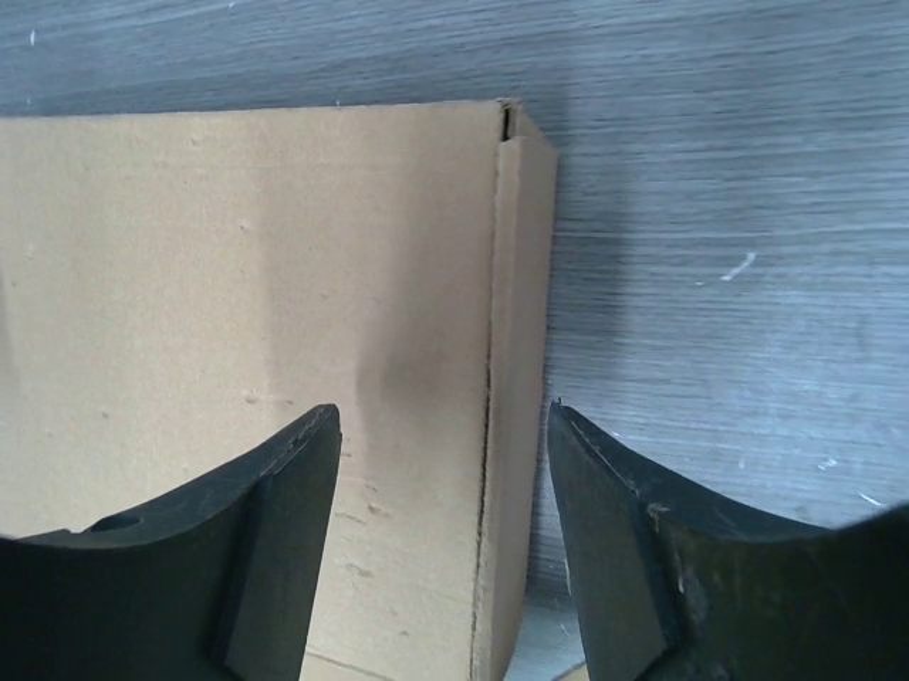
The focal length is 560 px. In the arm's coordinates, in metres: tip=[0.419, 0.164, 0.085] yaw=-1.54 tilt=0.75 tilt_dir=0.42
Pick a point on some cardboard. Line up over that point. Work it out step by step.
Cardboard: at (219, 273)
Spot straight below the gripper: (447, 406)
Offset right in the picture ≈ -0.075 m
Offset up in the picture ≈ 0.036 m
Picture right, in the arm's axes = (cos(yaw), sin(yaw)) = (cos(-1.54), sin(-1.54)) = (0.031, -1.000)
Picture up, in the arm's axes = (-sin(yaw), cos(yaw)) = (1.000, 0.031)
Move = offset right · picture right + offset up · picture up = -0.075 · (0.031, -1.000) + 0.036 · (1.000, 0.031) = (0.034, 0.076) m
New position = tip + move = (0.419, 0.164) + (0.034, 0.076) = (0.453, 0.240) m
Distance to move = √(0.034² + 0.076²) = 0.083 m
Lined up already (within 0.02 m)? 0.083 ≥ 0.02, so no
